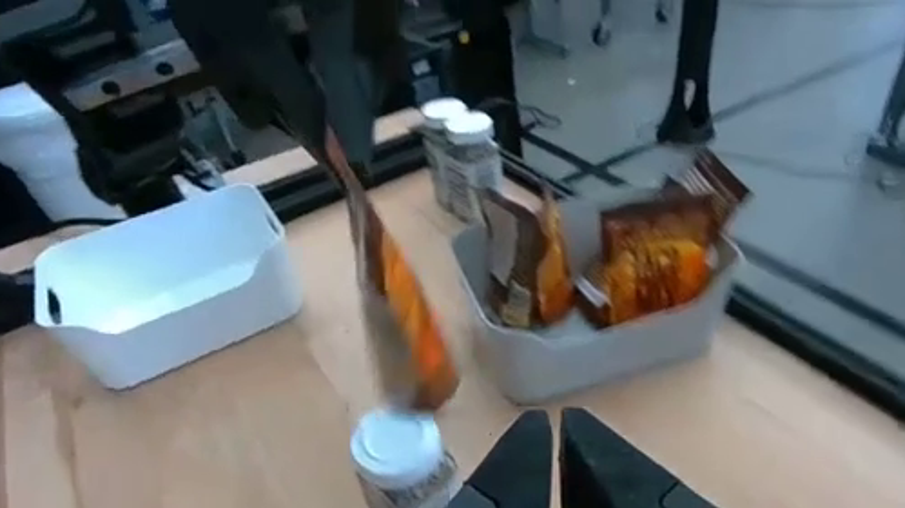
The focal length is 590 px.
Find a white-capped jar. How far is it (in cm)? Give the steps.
Pixel: (405, 463)
Opposite edges: (364, 488), (445, 449)
Apparent size = √((445 − 364)² + (488 − 449)²) = 90 px
Physical size ≈ 4.5 cm
Distance from the camera = focal length × physical size / apparent size = 590 × 4.5 / 90 = 29.5 cm
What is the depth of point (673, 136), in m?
2.555
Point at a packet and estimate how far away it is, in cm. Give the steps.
Pixel: (534, 291)
Opposite edges: (489, 260), (565, 252)
Apparent size = √((565 − 489)² + (260 − 252)²) = 76 px
Physical size ≈ 5.9 cm
Distance from the camera = focal length × physical size / apparent size = 590 × 5.9 / 76 = 45.8 cm
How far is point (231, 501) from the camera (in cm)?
39.9
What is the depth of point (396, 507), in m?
0.294
